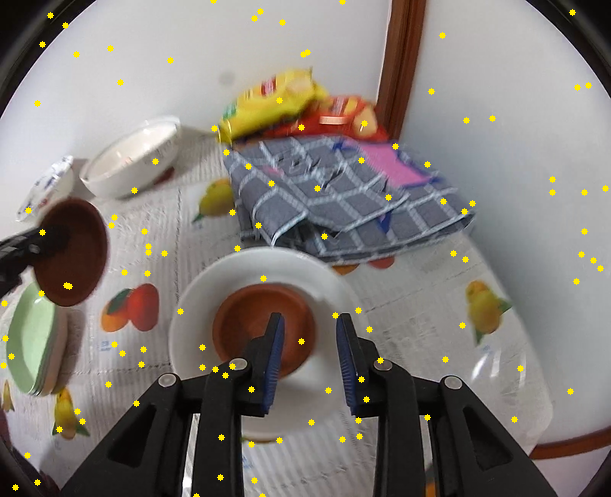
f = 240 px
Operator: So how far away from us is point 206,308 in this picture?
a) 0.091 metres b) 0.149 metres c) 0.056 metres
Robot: b
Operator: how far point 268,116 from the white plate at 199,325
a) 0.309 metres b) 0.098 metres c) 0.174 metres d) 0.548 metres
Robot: a
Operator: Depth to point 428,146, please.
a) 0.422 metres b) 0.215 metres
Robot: a
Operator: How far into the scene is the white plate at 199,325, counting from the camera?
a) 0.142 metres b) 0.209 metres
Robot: a
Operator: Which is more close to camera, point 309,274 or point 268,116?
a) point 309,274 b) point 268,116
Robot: a
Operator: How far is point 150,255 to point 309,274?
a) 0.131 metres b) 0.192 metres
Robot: b
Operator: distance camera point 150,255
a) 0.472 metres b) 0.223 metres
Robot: b
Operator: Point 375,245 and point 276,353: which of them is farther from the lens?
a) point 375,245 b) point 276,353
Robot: a
